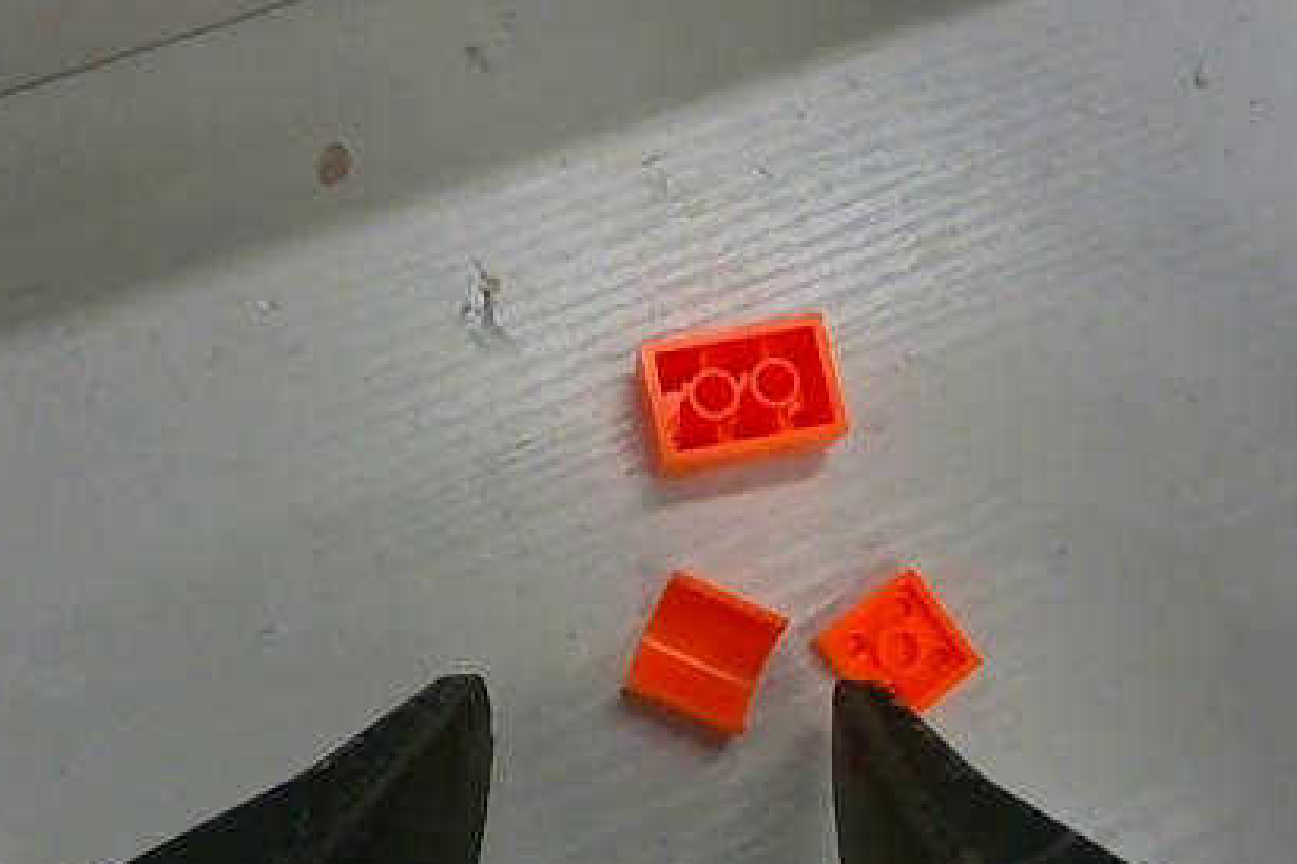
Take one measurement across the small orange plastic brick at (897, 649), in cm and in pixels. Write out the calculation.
True span ≈ 1.6 cm
Endpoints: (862, 604), (936, 699)
Span in pixels = √((936 - 862)² + (699 - 604)²) = 120 px
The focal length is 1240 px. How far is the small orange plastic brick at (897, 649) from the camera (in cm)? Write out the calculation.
Distance from the camera = focal length × true span / span in pixels = 1240 × 1.6 / 120 = 16.5 cm
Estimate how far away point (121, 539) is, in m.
0.153
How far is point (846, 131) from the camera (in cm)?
17.2
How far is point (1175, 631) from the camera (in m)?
0.170
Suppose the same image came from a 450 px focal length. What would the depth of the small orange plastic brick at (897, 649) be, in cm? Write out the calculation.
Distance from the camera = focal length × true span / span in pixels = 450 × 1.6 / 120 = 6.0 cm
